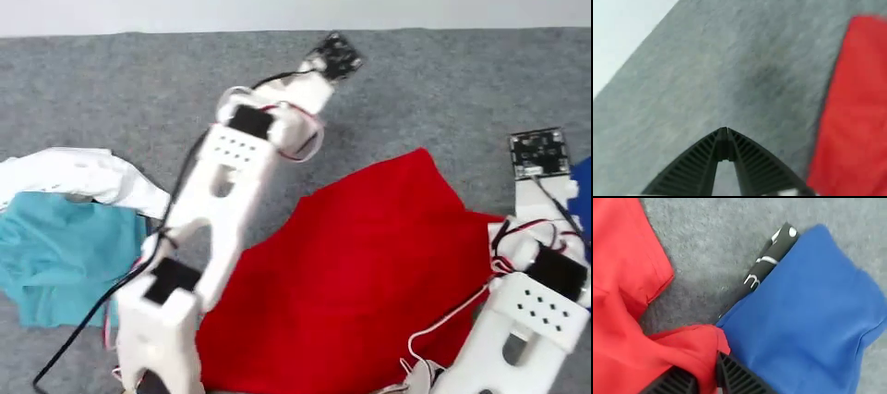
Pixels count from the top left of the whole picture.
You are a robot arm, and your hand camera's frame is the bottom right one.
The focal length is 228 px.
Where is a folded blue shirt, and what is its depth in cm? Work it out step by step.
Location: (805, 336)
Opposite edges: (766, 278), (860, 367)
Apparent size = sqrt((860 - 766)**2 + (367 - 278)**2) = 129 px
Actual size ~ 13.3 cm
Distance = focal length * actual size / apparent size = 228 * 13.3 / 129 = 23.5 cm
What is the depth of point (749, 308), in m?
0.212
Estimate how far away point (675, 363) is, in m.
0.118
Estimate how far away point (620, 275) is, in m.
0.192
